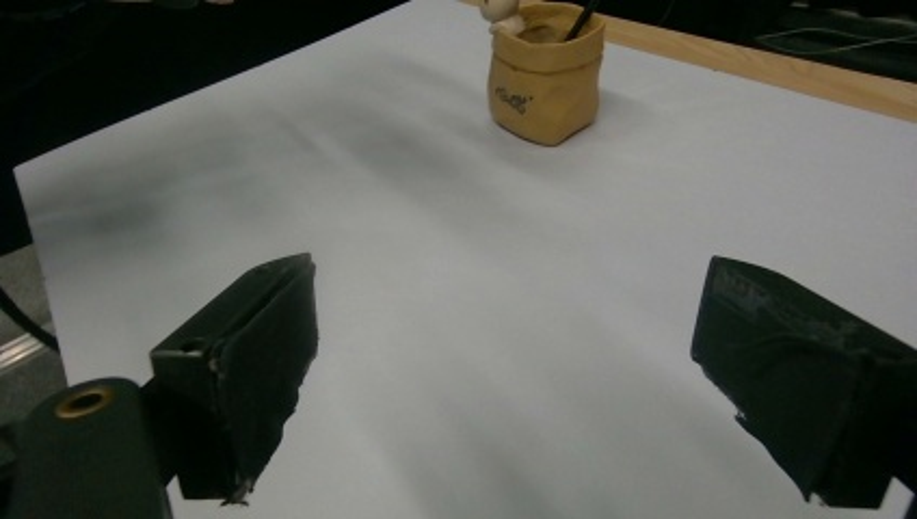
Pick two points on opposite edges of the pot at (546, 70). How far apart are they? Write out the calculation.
Actual size: about 7.8 cm
Edges: (489, 69), (598, 78)
Apparent size = sqrt((598 - 489)^2 + (78 - 69)^2) = 109 px
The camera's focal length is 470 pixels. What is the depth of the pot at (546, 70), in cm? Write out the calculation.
Distance from the camera = focal length * actual size / apparent size = 470 * 7.8 / 109 = 33.6 cm
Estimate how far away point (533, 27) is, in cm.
33.9
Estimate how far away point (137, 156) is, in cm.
42.4
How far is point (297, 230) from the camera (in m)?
0.322
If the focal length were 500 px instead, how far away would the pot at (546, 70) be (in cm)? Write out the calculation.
Distance from the camera = focal length * actual size / apparent size = 500 * 7.8 / 109 = 35.8 cm
